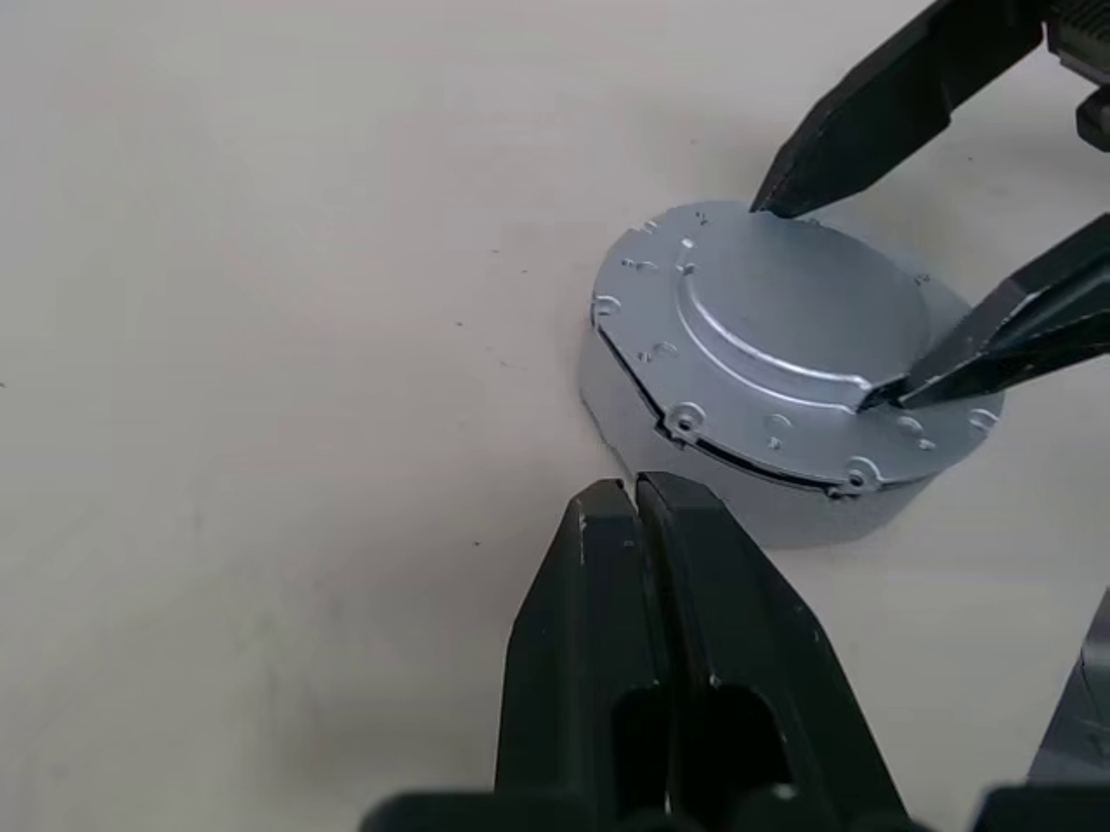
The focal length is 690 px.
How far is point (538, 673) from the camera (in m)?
0.06
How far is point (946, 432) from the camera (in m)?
0.14
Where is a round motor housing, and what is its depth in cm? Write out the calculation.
Location: (746, 333)
Opposite edges: (596, 286), (951, 463)
Size in pixels = √((951 − 596)² + (463 − 286)²) = 397 px
True size ≈ 8.0 cm
Depth = focal length × true size / size in pixels = 690 × 8.0 / 397 = 13.9 cm
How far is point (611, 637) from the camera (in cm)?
6.3
